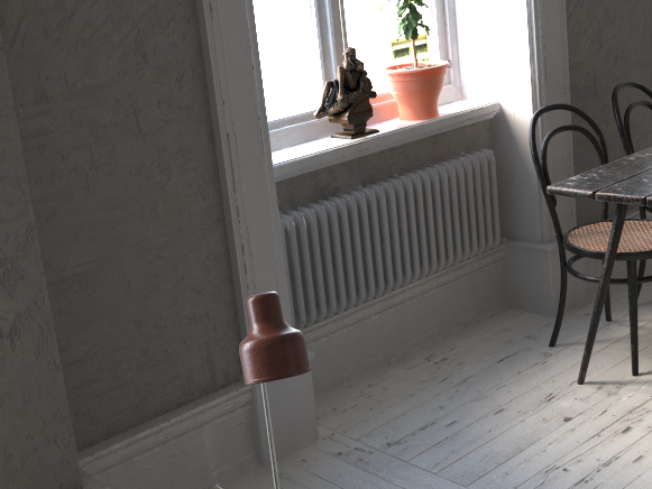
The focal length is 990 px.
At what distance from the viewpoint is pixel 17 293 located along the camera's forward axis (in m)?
2.42

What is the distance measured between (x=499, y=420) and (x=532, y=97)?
1347 millimetres

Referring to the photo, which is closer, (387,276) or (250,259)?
(250,259)

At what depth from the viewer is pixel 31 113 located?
8.47 ft

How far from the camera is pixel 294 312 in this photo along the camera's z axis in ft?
11.5

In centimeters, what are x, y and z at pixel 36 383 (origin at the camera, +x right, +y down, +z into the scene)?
(-73, 35, 249)

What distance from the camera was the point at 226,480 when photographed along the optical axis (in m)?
3.17

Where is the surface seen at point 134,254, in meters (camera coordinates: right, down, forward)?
(-0.56, 0.03, 2.86)

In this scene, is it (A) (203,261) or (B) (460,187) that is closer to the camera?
(A) (203,261)

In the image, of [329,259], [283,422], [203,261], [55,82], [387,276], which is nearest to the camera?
[55,82]

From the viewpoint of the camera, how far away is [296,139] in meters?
3.69

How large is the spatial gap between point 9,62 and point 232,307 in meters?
1.05

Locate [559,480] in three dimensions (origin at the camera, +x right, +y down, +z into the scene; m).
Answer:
(0.68, 0.69, 3.00)

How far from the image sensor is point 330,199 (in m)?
3.59

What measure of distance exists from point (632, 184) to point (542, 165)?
0.47m

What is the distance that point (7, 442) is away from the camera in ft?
8.07

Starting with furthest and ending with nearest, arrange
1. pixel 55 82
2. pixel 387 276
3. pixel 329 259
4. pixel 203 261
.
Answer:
pixel 387 276 → pixel 329 259 → pixel 203 261 → pixel 55 82

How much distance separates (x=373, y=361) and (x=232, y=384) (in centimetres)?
85

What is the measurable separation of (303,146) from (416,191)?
0.49m

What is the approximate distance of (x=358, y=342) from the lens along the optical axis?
3822 mm

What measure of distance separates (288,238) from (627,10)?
1.99 meters

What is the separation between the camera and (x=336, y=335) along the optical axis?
3.72m

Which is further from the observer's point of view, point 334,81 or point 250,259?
point 334,81
